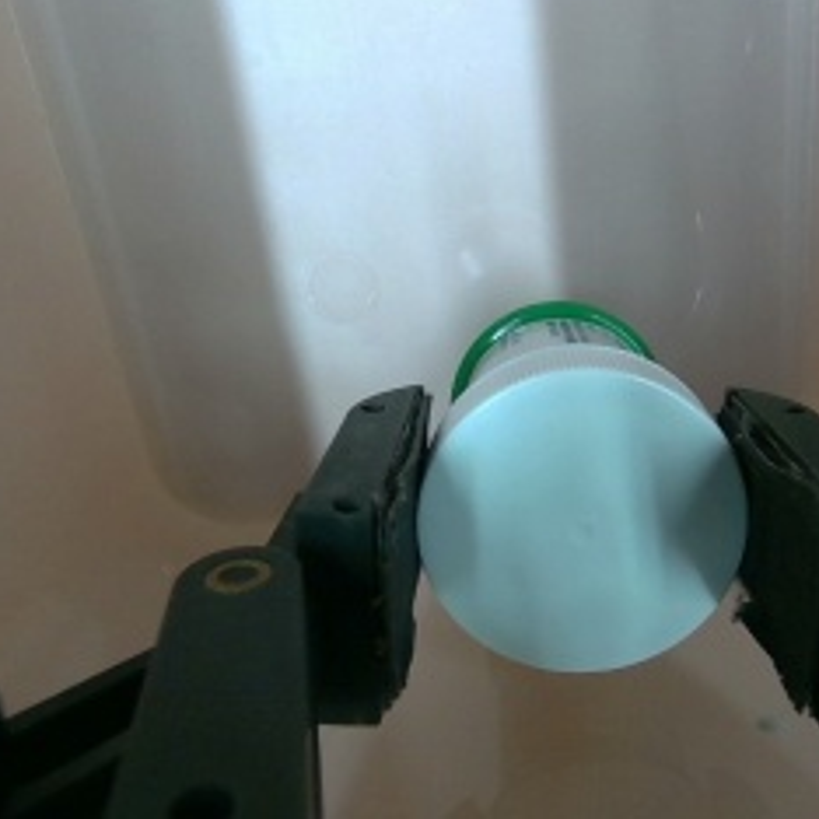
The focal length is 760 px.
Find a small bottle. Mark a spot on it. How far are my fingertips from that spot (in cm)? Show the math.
Where the fingertips would meet: at (566, 442), depth ≈ 11.2 cm
Small bottle: at (582, 495), depth ≈ 7.5 cm
Forward = object depth - fingertip depth = 7.5 - 11.2 = -3.7 cm
Right of the fingertips ≈ -0.1 cm
Down from the fingertips ≈ 0.3 cm
Total distance = √(forward² + right² + down²) = √((-3.7)² + (-0.1)² + 0.3²) = 3.7 cm
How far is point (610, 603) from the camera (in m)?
0.078
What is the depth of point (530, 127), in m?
0.145
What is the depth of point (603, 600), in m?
0.077
